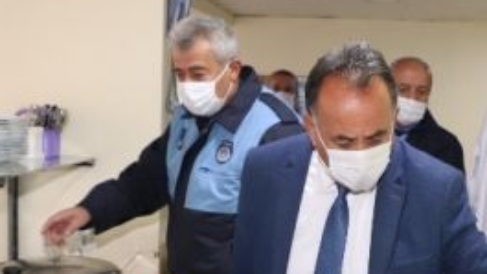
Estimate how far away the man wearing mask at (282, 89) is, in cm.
707.4
